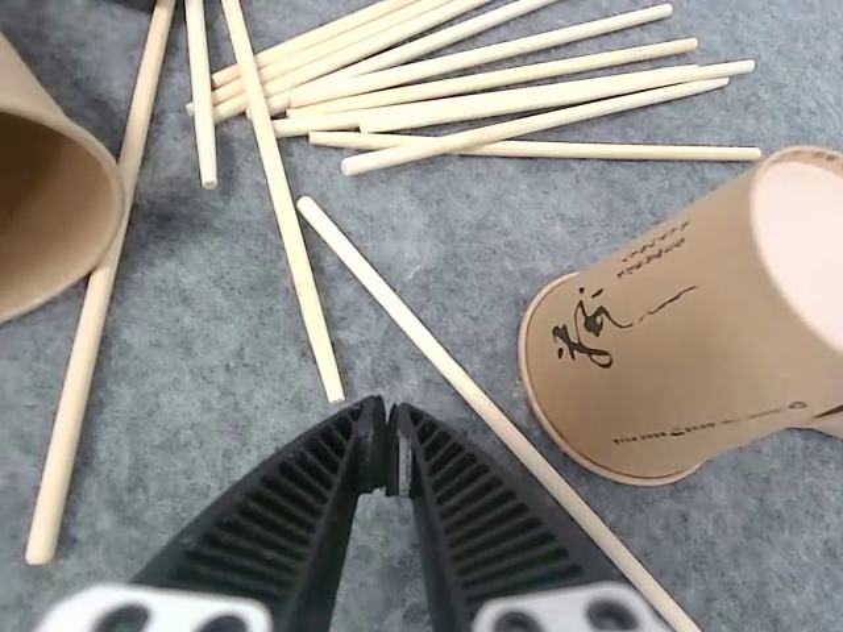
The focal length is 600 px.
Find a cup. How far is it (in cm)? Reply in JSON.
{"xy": [685, 342], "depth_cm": 12.9}
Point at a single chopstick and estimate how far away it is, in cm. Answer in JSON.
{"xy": [448, 375], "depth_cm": 17.6}
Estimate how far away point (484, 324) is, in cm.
18.9
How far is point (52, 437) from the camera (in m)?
0.147
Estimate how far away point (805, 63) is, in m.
0.274
